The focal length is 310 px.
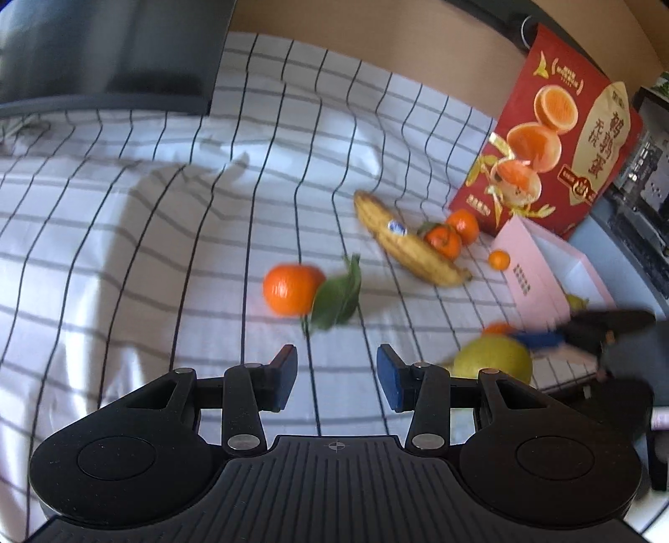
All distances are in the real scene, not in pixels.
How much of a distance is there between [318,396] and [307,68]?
38.1 cm

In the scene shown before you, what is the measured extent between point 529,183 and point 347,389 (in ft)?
1.296

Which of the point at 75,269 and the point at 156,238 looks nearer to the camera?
the point at 75,269

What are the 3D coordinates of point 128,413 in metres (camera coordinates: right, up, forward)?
(-0.053, -0.035, 0.062)

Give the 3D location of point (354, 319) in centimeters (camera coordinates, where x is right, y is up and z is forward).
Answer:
(1.6, -3.5, 25.5)

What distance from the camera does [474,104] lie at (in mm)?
399

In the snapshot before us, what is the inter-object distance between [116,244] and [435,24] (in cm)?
45.1

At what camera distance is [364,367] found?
22.5 centimetres

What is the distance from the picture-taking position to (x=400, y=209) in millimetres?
415

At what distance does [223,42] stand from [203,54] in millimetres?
20

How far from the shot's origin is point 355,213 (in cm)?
36.9

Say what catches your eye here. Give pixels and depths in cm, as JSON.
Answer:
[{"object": "leafy tangerine", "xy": [293, 288], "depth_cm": 20.5}, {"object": "red carton", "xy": [556, 142], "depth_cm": 33.8}]

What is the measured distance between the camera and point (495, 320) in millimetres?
314

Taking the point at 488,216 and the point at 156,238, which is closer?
the point at 156,238

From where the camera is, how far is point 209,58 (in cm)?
20.8

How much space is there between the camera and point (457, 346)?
0.269 metres

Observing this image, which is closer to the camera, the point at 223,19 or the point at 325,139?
the point at 223,19

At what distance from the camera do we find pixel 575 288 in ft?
1.414
